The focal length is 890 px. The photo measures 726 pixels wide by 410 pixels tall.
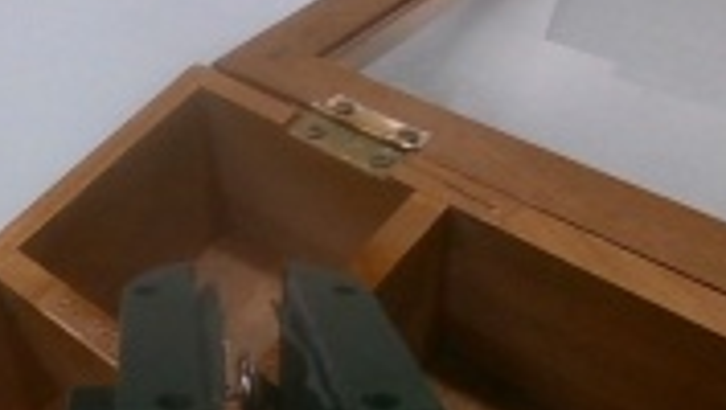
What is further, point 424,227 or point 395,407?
point 424,227

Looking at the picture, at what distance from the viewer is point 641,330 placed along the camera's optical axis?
16.2cm

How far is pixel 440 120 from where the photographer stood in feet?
0.634

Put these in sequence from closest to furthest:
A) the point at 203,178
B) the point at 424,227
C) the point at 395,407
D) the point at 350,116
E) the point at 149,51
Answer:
1. the point at 395,407
2. the point at 424,227
3. the point at 350,116
4. the point at 203,178
5. the point at 149,51

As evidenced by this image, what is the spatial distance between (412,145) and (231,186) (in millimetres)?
54

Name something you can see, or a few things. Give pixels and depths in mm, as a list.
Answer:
- small brass hinge (350,125): 188 mm

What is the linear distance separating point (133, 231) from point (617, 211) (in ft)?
0.324

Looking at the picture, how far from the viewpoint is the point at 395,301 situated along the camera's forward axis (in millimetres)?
170

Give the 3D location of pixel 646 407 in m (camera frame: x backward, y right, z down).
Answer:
(-0.175, 0.050, 0.037)

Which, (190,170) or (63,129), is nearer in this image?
(190,170)

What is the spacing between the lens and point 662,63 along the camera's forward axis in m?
0.262

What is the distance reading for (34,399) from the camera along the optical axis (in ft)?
0.633

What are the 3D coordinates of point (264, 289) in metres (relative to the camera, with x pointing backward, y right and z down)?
(-0.219, -0.024, 0.021)

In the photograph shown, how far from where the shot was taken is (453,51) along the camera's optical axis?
269 millimetres

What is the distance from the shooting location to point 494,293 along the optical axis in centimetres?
18.0

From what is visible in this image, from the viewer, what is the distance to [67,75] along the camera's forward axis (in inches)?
10.94

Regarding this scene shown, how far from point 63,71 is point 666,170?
17.5cm

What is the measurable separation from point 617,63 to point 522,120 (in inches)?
1.26
